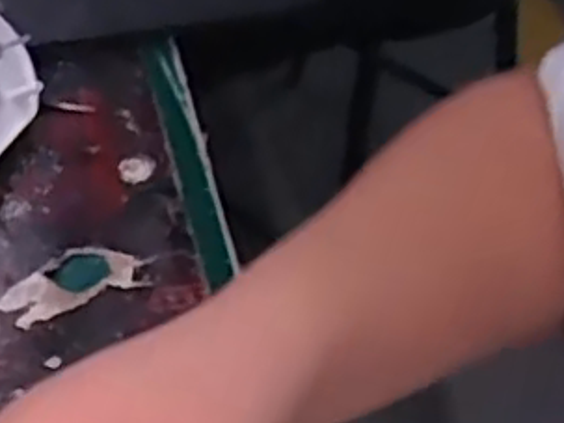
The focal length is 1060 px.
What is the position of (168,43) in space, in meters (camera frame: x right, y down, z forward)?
(-0.051, -0.074, 0.471)

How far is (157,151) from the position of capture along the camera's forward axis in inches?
16.99

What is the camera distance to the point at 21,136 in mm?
424

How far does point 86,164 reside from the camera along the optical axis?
42.1 cm

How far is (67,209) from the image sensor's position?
16.00 inches

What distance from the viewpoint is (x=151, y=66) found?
466mm

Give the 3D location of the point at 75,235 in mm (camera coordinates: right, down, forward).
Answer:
(-79, 9, 398)

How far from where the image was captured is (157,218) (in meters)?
0.41

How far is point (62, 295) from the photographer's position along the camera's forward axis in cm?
37.9

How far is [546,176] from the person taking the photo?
36.4 cm

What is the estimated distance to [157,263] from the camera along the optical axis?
15.55 inches
